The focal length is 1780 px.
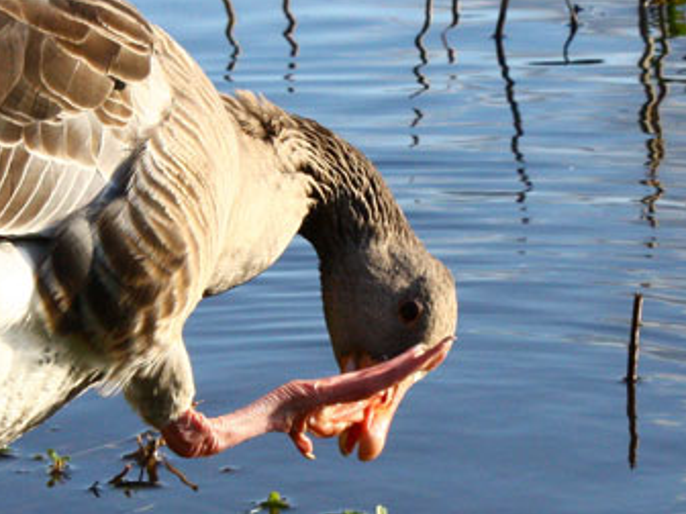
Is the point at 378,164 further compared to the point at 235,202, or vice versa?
the point at 378,164

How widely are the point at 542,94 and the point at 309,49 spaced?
136cm

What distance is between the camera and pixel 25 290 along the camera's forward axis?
14.1ft

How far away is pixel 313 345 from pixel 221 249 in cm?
183

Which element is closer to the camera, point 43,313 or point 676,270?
point 43,313

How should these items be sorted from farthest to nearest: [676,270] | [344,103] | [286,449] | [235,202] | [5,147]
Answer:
1. [344,103]
2. [676,270]
3. [286,449]
4. [235,202]
5. [5,147]

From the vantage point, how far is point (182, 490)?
5.83 metres

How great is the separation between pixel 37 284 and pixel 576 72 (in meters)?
6.22

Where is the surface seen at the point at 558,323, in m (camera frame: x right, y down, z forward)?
(0.85, 0.26, 7.14)

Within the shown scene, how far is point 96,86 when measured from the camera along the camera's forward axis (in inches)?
181

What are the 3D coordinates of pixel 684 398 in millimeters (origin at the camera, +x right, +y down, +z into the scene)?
(1224, 510, 6501)

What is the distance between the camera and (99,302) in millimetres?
4461

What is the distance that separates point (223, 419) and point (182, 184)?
98cm

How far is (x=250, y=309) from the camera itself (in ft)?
24.2

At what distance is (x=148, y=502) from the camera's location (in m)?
5.69

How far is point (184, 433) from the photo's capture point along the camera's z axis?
534 centimetres

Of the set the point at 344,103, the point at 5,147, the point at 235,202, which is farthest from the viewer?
the point at 344,103

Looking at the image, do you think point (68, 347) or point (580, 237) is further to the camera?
point (580, 237)

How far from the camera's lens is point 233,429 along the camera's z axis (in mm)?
5359

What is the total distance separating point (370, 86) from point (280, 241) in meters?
4.06

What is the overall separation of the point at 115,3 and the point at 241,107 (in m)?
0.74

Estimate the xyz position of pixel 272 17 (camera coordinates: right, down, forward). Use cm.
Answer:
(-42, -143, 1064)

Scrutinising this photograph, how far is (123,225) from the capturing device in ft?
14.7
